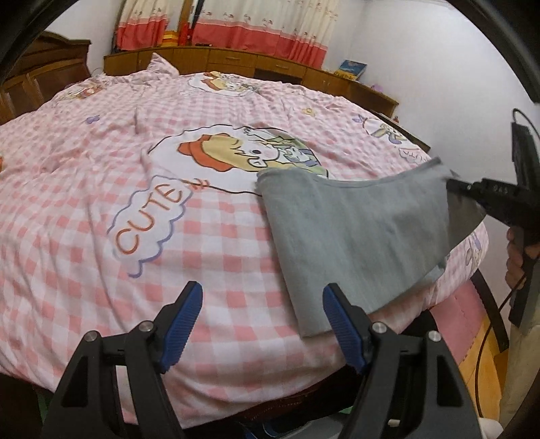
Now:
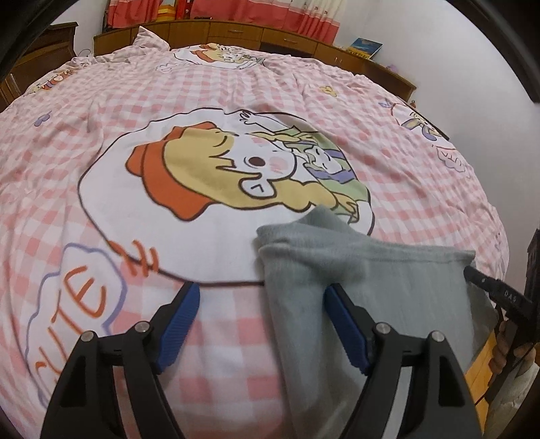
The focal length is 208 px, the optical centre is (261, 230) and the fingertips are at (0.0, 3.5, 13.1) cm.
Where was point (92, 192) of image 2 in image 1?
[160, 160]
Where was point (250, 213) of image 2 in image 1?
[253, 173]
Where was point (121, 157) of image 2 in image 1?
[171, 147]
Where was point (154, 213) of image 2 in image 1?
[203, 169]
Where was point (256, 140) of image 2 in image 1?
[255, 143]
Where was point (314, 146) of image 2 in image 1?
[292, 146]
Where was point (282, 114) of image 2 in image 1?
[272, 128]
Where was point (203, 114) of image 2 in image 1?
[219, 128]
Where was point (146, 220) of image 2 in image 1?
[199, 171]
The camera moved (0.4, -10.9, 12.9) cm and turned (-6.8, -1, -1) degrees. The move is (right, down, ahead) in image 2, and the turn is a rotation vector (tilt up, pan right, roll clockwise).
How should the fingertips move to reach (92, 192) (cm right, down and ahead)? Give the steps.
Match in image 1: (160, 160)
Lens distortion: too large to triangulate
Estimated depth ≈ 14.0 cm
Right of the camera ≈ -15.4 cm
Down from the camera ≈ -3.5 cm
From the fingertips = (right, down, depth) - fingertips = (-15.4, -3.5, 14.0) - (0.0, 3.5, 13.1) = (-15.4, -7.0, 0.9) cm
Between the fingers? no
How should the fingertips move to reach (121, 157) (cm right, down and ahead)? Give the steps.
Match in image 1: (171, 147)
Lens distortion: too large to triangulate
Estimated depth ≈ 18.2 cm
Right of the camera ≈ -15.6 cm
Down from the camera ≈ -8.2 cm
From the fingertips = (right, down, depth) - fingertips = (-15.6, -8.2, 18.2) - (0.0, 3.5, 13.1) = (-15.6, -11.7, 5.1) cm
Between the fingers? no
